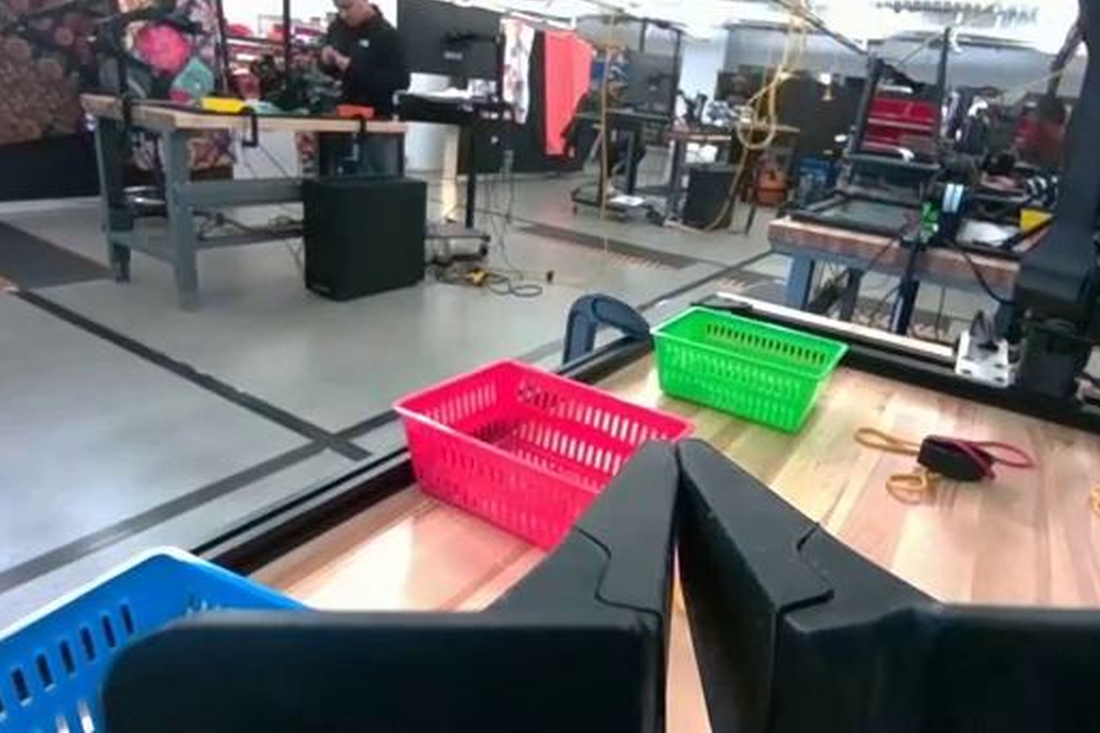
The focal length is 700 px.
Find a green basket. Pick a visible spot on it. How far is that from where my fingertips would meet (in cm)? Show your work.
Where the fingertips would meet: at (680, 474), depth ≈ 11.0 cm
Green basket: at (747, 367), depth ≈ 56.9 cm
Ahead = object depth − fingertip depth = 56.9 − 11.0 = 45.9 cm
Right of the fingertips ≈ 9.7 cm
Down from the fingertips ≈ -0.7 cm
Distance = √(ahead² + right² + down²) = √(45.9² + 9.7² + (-0.7)²) = 46.9 cm
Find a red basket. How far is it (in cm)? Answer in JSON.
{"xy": [522, 436], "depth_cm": 48.7}
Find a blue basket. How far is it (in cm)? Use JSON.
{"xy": [22, 682], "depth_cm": 22.5}
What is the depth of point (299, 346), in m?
2.866
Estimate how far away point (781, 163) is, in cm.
523.7
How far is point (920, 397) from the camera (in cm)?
69.1
